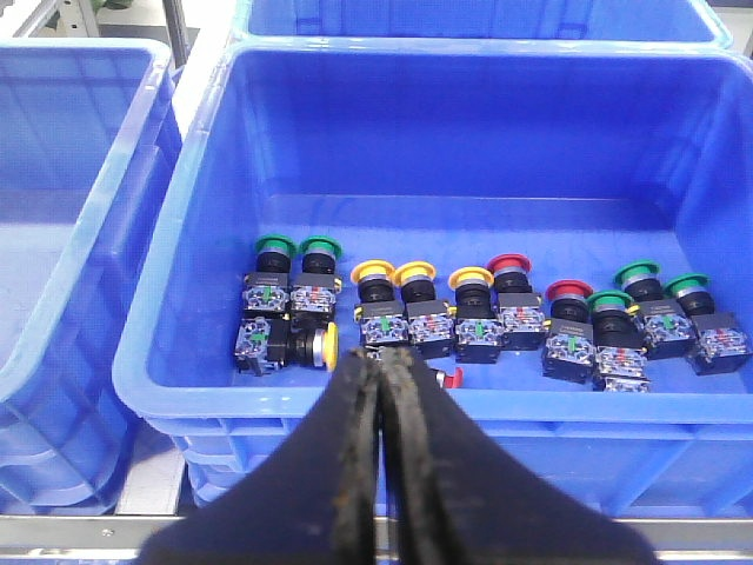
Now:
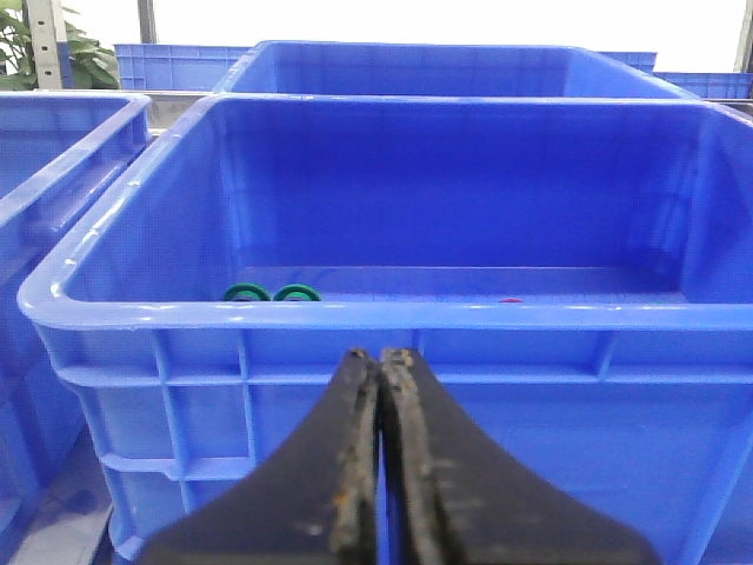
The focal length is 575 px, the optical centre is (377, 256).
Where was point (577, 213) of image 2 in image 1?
[588, 153]
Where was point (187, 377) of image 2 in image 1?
[244, 428]
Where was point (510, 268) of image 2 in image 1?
[518, 199]
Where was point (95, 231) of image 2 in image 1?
[158, 292]
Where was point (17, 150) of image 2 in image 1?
[47, 94]
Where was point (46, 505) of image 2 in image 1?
[137, 447]
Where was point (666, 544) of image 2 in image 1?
[601, 498]
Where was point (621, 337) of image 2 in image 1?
[574, 417]
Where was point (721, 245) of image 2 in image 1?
[717, 204]
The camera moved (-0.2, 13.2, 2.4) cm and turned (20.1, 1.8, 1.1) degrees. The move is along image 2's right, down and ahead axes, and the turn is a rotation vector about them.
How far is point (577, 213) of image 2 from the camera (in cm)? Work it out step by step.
Match in image 1: (588, 153)
Lens distortion: small
Without the rotation = (588, 153) rotated by (-20.1, -1.8, -1.1) degrees = (567, 353)
Shift in y = 353 − 213 = 140 px
Pixels from centre = 353 − 256 = 97 px
Depth = (focal length × move down − pixels from centre × move ahead) / shift = (575 × 13.2 − 97 × 2.4) / 140 = (7590 − 232.8) / 140 = 7357.2 / 140 = 52.6 cm
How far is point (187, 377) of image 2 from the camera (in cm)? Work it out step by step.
Match in image 1: (244, 428)
Lens distortion: small
Without the rotation = (244, 428) rotated by (-20.1, -1.8, -1.1) degrees = (202, 692)
Shift in y = 692 − 377 = 315 px
Pixels from centre = 692 − 256 = 436 px
Depth = (focal length × move down − pixels from centre × move ahead) / shift = (575 × 13.2 − 436 × 2.4) / 315 = (7590 − 1046.4) / 315 = 6543.6 / 315 = 20.8 cm
